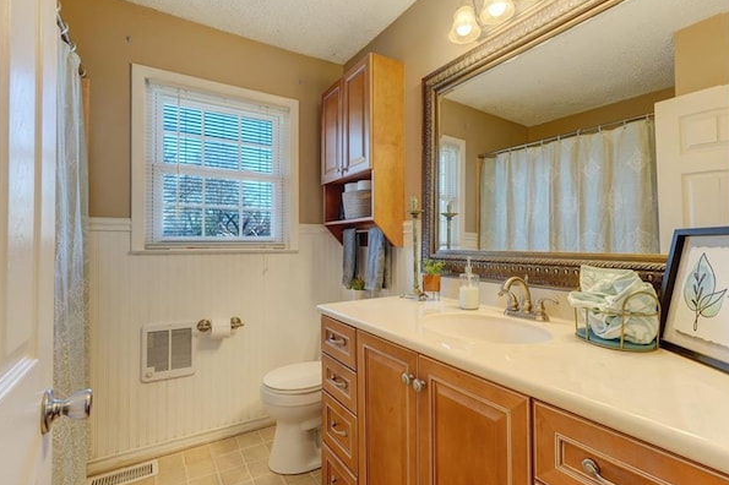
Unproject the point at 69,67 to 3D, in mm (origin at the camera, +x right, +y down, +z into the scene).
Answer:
(-1230, -726, 1466)

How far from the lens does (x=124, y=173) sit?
194cm

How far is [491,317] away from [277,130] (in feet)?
6.21

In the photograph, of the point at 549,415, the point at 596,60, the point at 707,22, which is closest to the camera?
the point at 549,415

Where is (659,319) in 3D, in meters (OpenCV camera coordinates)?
(0.76, 0.20, 0.89)

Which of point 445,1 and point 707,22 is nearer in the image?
point 707,22

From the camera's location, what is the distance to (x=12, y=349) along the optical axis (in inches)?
18.4

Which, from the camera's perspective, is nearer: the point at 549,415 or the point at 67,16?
the point at 549,415

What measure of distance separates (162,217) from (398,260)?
4.67ft

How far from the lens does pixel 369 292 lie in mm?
2272

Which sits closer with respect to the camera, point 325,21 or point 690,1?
point 690,1

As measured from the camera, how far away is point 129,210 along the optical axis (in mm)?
1945

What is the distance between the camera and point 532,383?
71 cm

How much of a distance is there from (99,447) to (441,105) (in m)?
2.53

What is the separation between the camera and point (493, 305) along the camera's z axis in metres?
1.48

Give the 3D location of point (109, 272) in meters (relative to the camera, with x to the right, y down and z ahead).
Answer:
(-1.38, 0.16, 1.88)

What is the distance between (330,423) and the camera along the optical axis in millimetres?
1527

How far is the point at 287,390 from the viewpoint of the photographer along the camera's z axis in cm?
175

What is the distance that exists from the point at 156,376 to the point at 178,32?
2018 millimetres

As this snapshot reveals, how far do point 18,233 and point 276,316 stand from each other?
6.37 feet

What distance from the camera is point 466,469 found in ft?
2.86

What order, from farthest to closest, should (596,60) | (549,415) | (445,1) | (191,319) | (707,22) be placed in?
1. (191,319)
2. (445,1)
3. (596,60)
4. (707,22)
5. (549,415)

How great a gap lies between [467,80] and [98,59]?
1.93 metres
